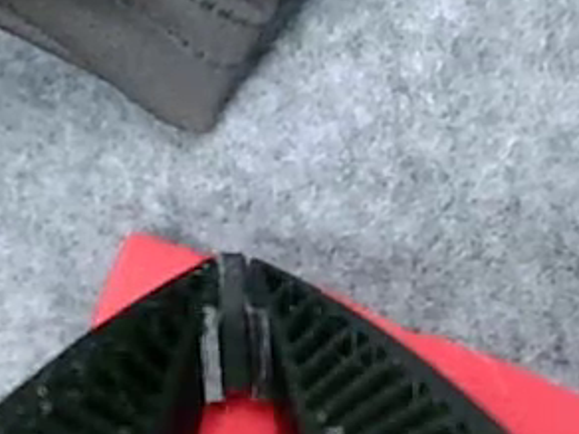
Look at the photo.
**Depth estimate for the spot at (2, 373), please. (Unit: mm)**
It's 136 mm away.

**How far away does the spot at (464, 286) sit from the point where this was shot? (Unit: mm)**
About 143 mm from the camera.

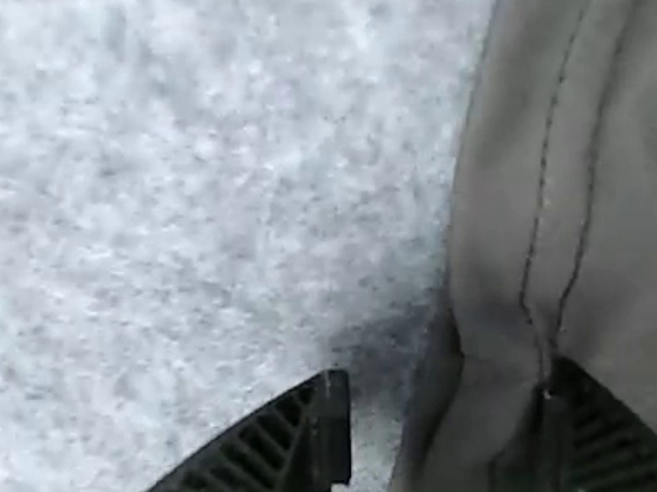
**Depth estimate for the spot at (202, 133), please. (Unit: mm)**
It's 90 mm away.

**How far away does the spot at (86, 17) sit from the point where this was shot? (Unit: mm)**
About 84 mm from the camera.

